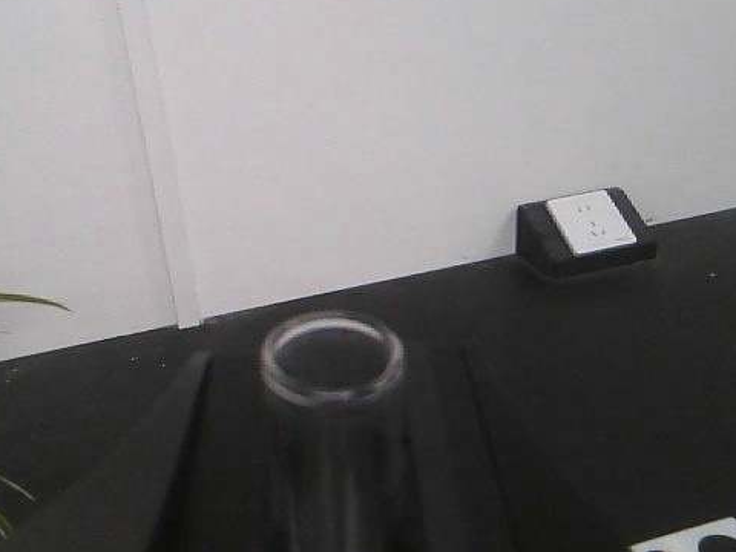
distance pixel 565,377 and pixel 22,436
(a) 52.4 centimeters
(b) 92.6 centimeters
(c) 163.9 centimeters
(a)

distance pixel 407,92 and pixel 335,330
(a) 80.8 centimeters
(b) 47.1 centimeters
(a)

distance pixel 503,293 and pixel 28,377
(a) 101.4 centimeters
(b) 54.4 centimeters
(c) 15.6 centimeters
(d) 29.2 centimeters
(b)

In this picture, how far from the camera is pixel 22,436?
(a) 72.6 centimeters
(b) 43.9 centimeters
(a)

What's the extra depth of pixel 710,506 beyond pixel 335,330?
(a) 50.4 centimeters
(b) 110.0 centimeters
(a)

What's the depth to pixel 503,293?
(a) 171.2 centimeters
(b) 91.7 centimeters
(c) 319.5 centimeters
(d) 596.3 centimeters
(b)

